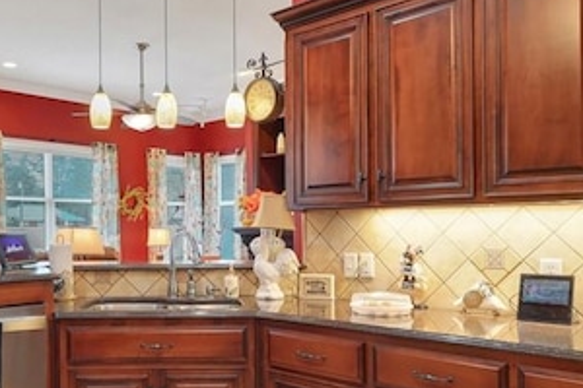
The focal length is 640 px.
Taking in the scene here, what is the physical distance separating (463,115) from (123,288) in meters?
1.87

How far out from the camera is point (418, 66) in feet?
8.79

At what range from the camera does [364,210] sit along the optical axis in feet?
10.4

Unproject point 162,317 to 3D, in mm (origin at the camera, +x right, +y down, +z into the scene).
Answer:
(-575, 547, 2738)

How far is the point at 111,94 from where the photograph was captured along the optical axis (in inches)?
348

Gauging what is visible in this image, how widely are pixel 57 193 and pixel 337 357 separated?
6.96 m

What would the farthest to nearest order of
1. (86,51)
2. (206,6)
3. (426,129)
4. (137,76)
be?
(137,76) → (86,51) → (206,6) → (426,129)

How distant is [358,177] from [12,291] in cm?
159

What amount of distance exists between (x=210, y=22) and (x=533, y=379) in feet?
16.0

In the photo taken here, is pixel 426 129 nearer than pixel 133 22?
Yes

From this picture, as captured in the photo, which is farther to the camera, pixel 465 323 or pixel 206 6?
pixel 206 6

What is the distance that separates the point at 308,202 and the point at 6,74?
6.04 metres

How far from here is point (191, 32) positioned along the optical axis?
20.9ft

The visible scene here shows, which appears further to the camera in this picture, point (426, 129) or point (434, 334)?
point (426, 129)

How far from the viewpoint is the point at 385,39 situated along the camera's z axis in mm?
2775

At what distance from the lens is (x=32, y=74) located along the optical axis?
25.1 feet

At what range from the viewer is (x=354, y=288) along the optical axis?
10.4 ft

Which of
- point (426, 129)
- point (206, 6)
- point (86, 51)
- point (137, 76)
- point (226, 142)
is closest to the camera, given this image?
point (426, 129)

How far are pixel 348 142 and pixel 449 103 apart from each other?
478mm

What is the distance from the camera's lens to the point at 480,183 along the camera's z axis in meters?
2.50

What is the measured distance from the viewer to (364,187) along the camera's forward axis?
281cm

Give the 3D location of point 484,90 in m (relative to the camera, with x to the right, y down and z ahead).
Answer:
(0.71, -0.38, 2.50)

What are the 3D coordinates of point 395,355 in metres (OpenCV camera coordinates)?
(0.37, 0.59, 2.34)
